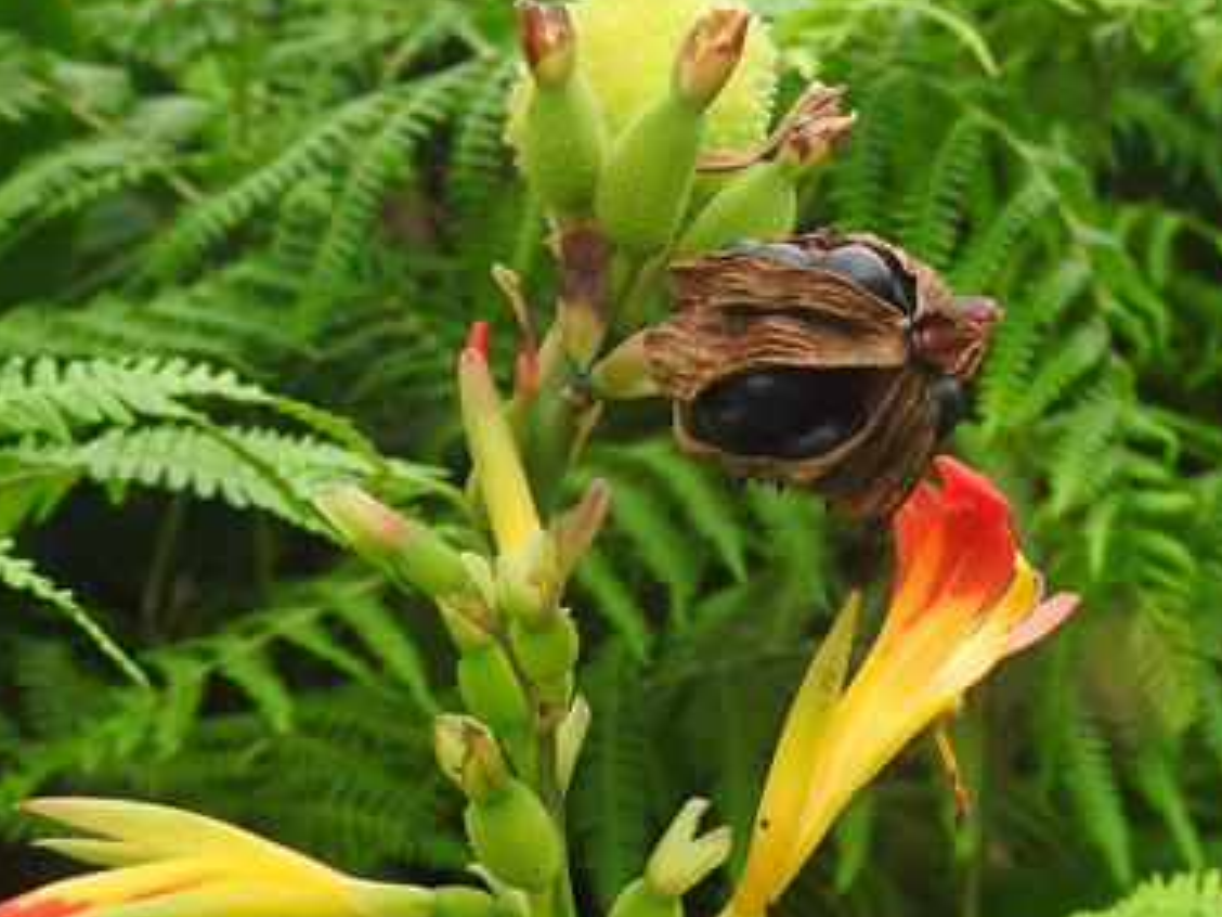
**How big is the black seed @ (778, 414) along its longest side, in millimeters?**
Roughly 14 mm.

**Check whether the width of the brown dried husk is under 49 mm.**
yes

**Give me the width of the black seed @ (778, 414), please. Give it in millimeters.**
The black seed @ (778, 414): about 7 mm.

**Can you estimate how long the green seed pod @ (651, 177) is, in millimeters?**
14 mm, roughly.

